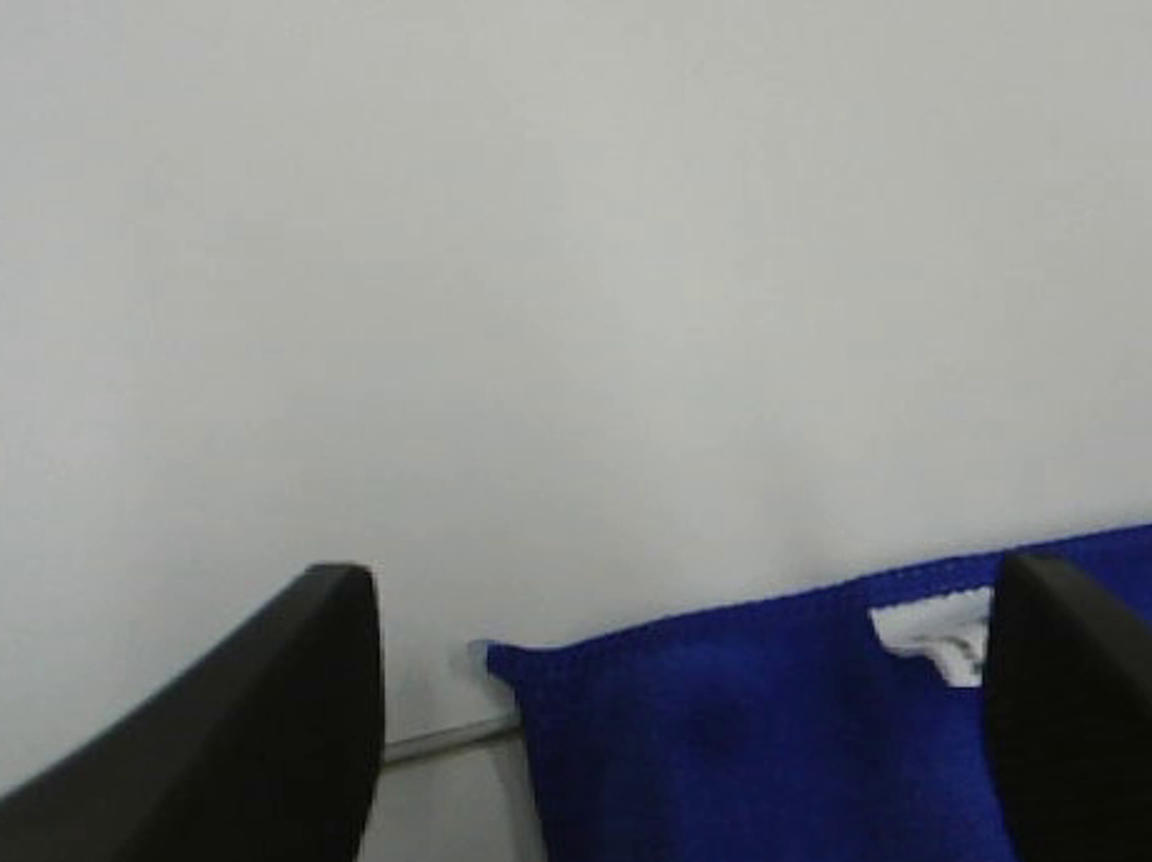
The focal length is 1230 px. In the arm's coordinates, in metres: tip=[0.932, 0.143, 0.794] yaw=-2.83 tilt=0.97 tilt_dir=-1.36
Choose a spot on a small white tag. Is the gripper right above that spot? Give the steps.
Small white tag: at (933, 638)
Spot straight below the gripper: (587, 825)
Offset right in the picture ≈ 0.055 m
Offset up in the picture ≈ 0.032 m
Picture right, in the arm's axes = (cos(yaw), sin(yaw)) = (cos(-2.83), sin(-2.83)) = (-0.952, -0.307)
Picture up, in the arm's axes = (-sin(yaw), cos(yaw)) = (0.307, -0.952)
Move = offset right × picture right + offset up × picture up = 0.055 × (-0.952, -0.307) + 0.032 × (0.307, -0.952) = (-0.043, -0.047) m
New position = tip + move = (0.932, 0.143) + (-0.043, -0.047) = (0.889, 0.096) m
Length of the move = √((-0.043)² + (-0.047)²) = 0.064 m
Lined up (within 0.02 m)? 0.064 ≥ 0.02, so no
